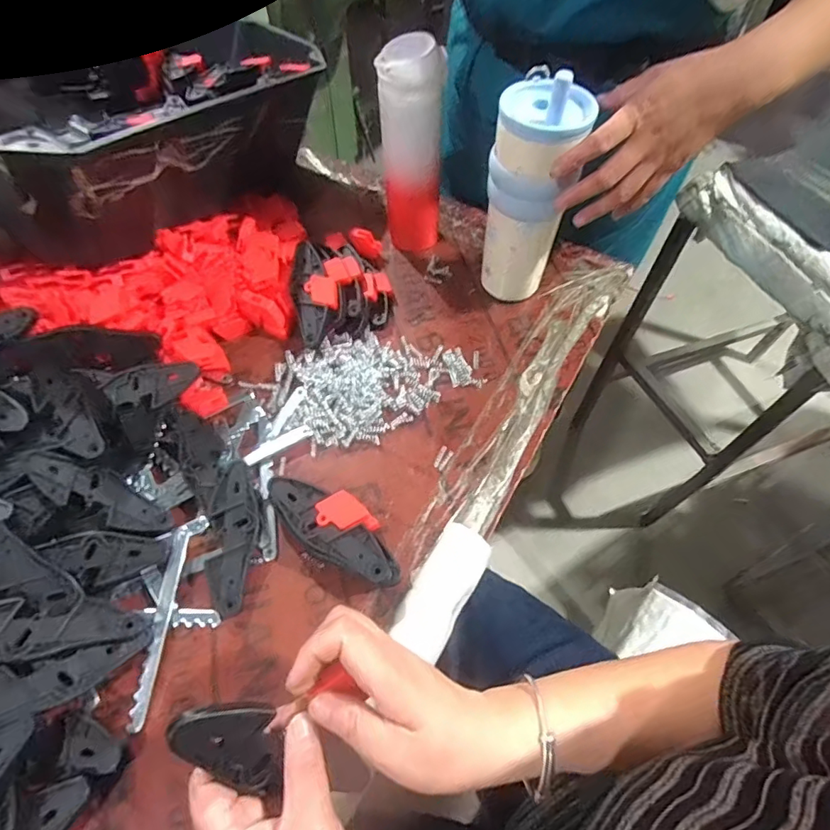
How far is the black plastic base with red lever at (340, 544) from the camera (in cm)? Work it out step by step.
Edges: (269, 481), (394, 586)
True size ≈ 13.8 cm
Size in pixels = sqrt((394 - 269)^2 + (586 - 481)^2) = 163 px
Focal length ≈ 500 px
Depth = focal length * true size / size in pixels = 500 * 13.8 / 163 = 42.3 cm
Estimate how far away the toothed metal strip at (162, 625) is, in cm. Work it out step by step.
Edges: (199, 516), (129, 733)
True size ≈ 18.1 cm
Size in pixels = sqrt((199 - 129)^2 + (733 - 516)^2) = 228 px
Depth = focal length * true size / size in pixels = 500 * 18.1 / 228 = 39.7 cm
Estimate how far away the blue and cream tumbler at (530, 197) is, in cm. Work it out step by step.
Edges: (568, 69), (490, 296)
True size ≈ 24.6 cm
Size in pixels = sqrt((568 - 490)^2 + (296 - 69)^2) = 240 px
Depth = focal length * true size / size in pixels = 500 * 24.6 / 240 = 51.2 cm
